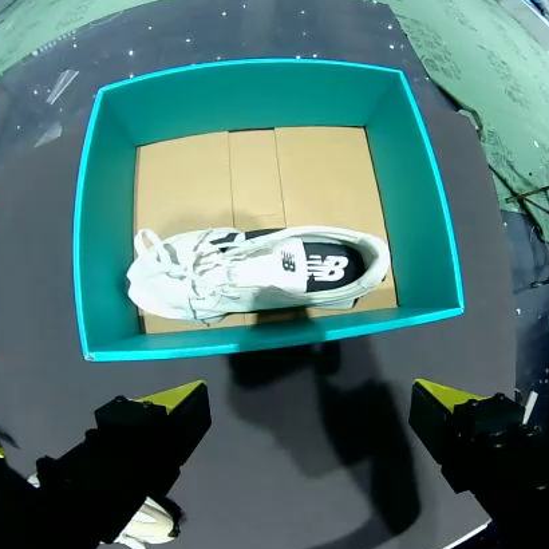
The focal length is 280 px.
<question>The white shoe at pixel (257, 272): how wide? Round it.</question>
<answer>7 cm.</answer>
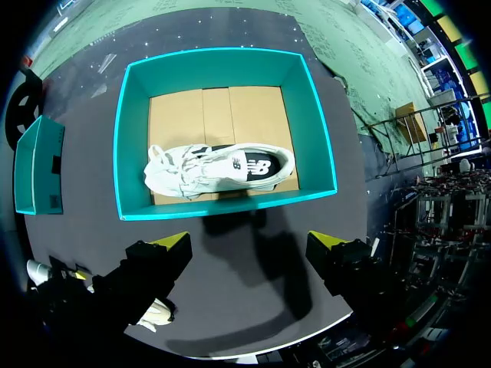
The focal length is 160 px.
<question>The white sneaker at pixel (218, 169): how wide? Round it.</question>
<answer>7 cm.</answer>
